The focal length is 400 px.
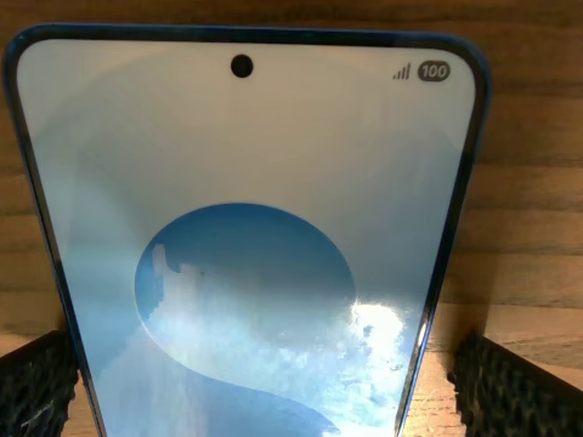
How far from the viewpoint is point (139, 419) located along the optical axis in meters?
0.099

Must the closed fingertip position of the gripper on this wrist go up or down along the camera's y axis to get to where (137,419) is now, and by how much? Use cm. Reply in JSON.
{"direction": "down", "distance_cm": 1.8}

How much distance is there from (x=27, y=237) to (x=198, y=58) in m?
0.053

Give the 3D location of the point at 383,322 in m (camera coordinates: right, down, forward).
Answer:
(0.020, 0.023, 0.087)

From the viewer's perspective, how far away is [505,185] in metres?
0.078

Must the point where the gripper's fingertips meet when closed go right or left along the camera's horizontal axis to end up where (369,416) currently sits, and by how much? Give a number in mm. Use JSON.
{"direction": "right", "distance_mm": 26}

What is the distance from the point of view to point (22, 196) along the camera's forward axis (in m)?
0.075

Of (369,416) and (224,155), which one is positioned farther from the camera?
(369,416)

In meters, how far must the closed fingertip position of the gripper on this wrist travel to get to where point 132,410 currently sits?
0.038

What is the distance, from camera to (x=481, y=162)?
0.249 feet

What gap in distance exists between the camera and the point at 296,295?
0.270ft

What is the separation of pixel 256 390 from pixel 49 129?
71 millimetres

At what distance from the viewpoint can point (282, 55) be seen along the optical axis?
0.062m

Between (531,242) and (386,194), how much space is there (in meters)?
0.035

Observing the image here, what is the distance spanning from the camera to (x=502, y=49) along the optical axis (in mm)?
67

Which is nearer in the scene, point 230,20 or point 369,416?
point 230,20

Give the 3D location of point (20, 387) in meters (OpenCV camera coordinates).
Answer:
(-0.052, 0.033, 0.073)

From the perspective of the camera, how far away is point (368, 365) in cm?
9.2

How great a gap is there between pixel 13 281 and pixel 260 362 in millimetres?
58

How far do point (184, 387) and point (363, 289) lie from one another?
4.9cm

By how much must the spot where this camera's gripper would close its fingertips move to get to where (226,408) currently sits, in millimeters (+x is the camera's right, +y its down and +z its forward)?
(-10, 13, 1)

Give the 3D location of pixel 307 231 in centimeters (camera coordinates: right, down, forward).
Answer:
(0.3, 0.2, 7.6)

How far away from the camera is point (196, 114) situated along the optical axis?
0.066 m

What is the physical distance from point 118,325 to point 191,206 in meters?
0.035

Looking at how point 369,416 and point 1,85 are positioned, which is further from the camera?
point 369,416
